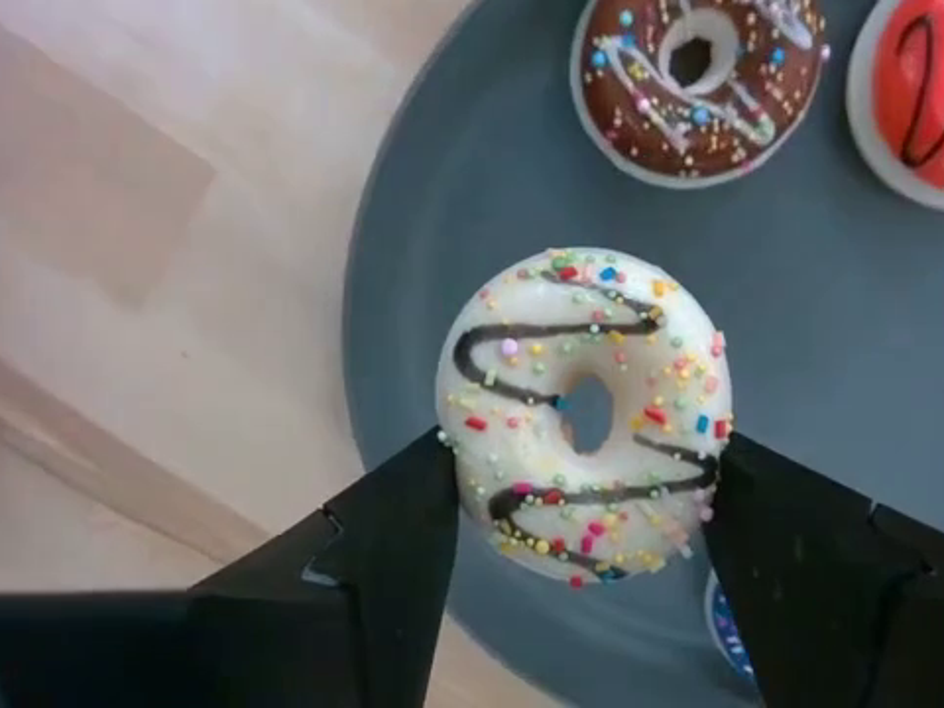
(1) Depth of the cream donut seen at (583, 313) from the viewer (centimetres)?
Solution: That's 9.1 cm.
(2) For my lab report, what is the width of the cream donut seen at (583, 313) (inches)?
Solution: Around 1.7 in, I'd say.
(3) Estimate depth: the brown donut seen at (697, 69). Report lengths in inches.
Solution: Its depth is about 5.1 in.
